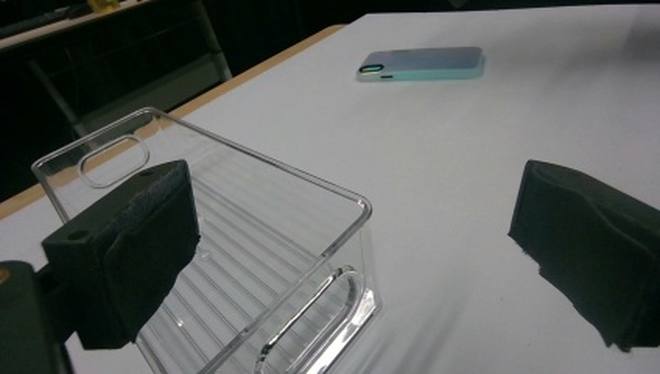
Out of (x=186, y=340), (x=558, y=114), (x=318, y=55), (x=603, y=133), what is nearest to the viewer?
(x=186, y=340)

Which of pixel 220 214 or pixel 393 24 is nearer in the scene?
pixel 220 214

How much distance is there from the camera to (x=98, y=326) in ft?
0.202

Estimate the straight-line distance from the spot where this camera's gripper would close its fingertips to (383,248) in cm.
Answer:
11.8

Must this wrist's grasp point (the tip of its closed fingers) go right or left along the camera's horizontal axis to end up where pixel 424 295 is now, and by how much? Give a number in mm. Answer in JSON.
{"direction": "right", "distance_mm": 43}

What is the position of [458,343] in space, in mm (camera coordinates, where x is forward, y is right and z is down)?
(165, 63, 77)

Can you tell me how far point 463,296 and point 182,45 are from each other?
2.065 metres

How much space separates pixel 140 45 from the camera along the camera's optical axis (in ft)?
5.639

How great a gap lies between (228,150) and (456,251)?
161 mm

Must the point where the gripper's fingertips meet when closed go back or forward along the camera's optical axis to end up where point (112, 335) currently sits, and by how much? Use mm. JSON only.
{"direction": "back", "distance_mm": 49}

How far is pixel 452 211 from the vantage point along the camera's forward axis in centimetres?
23.3

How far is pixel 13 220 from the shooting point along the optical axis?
0.340 m

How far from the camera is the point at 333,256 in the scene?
13.2 centimetres

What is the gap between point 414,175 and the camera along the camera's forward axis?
27.1cm

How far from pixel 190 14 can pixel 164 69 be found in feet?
1.067

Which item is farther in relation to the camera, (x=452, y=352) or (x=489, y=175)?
(x=489, y=175)

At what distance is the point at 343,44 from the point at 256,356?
539 mm

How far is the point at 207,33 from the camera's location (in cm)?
167.7

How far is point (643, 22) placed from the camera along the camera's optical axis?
40.7 centimetres

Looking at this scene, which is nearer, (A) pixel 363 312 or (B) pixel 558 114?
(A) pixel 363 312

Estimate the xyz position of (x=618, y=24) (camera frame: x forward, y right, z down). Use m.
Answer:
(0.416, 0.357, -0.202)

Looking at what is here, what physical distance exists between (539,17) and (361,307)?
524 mm

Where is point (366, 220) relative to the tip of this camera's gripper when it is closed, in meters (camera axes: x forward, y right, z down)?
(0.027, 0.005, 0.012)

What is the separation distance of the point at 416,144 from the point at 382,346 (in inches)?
7.31

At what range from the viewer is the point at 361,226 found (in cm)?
13.7

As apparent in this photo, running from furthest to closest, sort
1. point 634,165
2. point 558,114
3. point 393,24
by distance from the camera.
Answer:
point 393,24 → point 558,114 → point 634,165

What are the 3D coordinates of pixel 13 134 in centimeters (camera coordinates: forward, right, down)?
(129.9, -122.7, -20.4)
